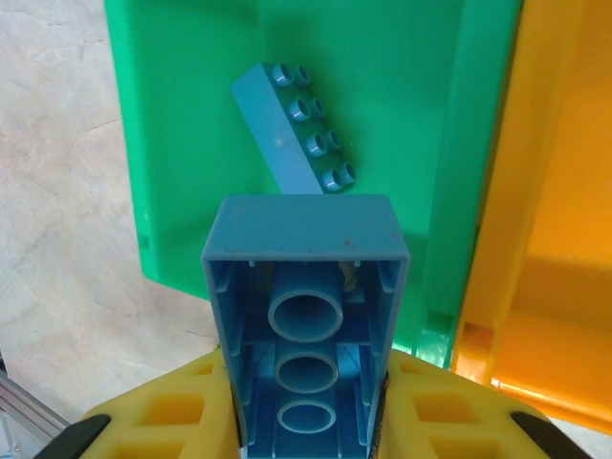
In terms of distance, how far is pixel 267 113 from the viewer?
0.515 feet

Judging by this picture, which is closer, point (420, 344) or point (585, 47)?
point (420, 344)

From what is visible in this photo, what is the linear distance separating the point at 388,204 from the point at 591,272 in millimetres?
121

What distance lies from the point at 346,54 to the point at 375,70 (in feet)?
0.049

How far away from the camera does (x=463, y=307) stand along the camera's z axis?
3.71 inches

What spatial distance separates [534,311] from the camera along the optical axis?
158 millimetres

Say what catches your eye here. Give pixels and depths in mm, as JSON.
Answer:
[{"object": "blue lego", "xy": [304, 287], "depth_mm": 68}, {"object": "green container", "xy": [191, 143], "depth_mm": 156}]

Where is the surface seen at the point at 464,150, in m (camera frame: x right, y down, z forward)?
(0.036, -0.018, 0.084)

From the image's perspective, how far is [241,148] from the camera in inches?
7.24

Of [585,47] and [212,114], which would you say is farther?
[212,114]

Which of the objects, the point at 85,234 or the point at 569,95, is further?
the point at 85,234

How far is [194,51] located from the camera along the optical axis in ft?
0.487

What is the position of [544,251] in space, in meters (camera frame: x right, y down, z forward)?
(0.097, 0.008, 0.149)

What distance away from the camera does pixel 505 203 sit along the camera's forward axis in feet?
0.269

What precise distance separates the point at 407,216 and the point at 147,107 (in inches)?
4.62

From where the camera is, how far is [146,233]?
148 mm

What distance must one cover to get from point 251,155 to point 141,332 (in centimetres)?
20.9

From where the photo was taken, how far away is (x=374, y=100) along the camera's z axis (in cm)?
16.5
